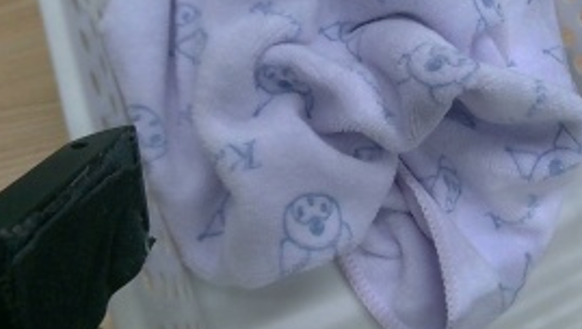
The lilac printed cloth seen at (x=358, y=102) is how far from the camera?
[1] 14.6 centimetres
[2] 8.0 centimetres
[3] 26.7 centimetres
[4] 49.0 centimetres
1
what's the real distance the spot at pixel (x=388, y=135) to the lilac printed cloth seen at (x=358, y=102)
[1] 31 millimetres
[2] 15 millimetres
2
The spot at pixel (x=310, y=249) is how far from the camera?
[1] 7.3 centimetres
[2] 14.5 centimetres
2
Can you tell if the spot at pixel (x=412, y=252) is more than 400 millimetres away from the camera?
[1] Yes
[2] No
2
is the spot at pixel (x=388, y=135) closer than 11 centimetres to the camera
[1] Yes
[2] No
2
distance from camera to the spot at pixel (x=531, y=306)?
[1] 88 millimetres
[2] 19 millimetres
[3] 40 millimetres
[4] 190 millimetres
4
